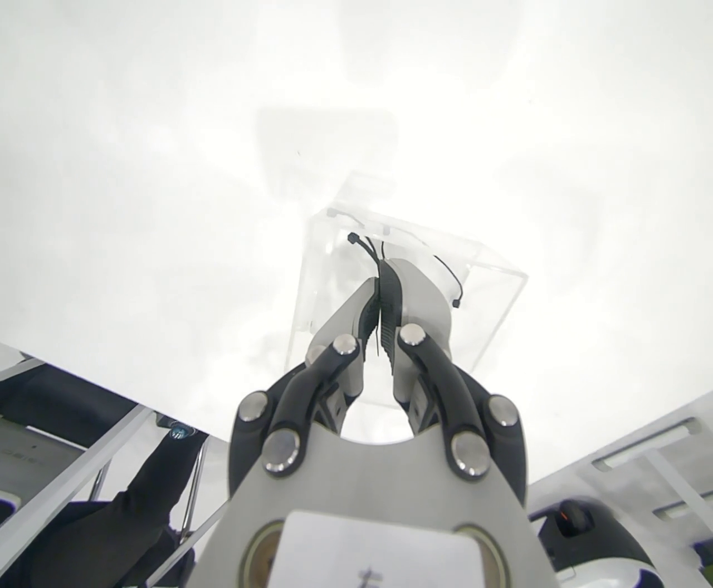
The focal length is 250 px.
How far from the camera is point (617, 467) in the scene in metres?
1.266

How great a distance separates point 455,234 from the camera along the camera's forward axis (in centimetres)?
13.9

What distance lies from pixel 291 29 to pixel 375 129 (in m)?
0.050

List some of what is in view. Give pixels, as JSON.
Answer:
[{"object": "clear plastic rectangular box", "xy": [490, 311]}, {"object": "thin black zip tie", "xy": [372, 254]}]

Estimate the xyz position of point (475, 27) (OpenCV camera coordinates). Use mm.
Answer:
(41, -102, 103)

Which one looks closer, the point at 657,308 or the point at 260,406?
the point at 260,406

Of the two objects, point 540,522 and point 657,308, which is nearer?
point 657,308

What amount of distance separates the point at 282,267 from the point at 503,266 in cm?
13.2

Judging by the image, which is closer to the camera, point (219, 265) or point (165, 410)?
point (219, 265)

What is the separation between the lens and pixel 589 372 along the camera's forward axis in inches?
7.11

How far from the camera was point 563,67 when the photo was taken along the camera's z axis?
108mm

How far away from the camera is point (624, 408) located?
0.196m

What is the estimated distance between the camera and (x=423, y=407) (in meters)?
0.079

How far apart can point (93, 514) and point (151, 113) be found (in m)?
1.119

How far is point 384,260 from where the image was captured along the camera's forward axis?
0.125 metres

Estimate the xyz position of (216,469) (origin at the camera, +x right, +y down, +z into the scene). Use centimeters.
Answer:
(-88.8, 107.1, 137.2)

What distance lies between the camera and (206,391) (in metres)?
0.194

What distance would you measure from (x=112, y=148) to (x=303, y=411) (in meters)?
0.159
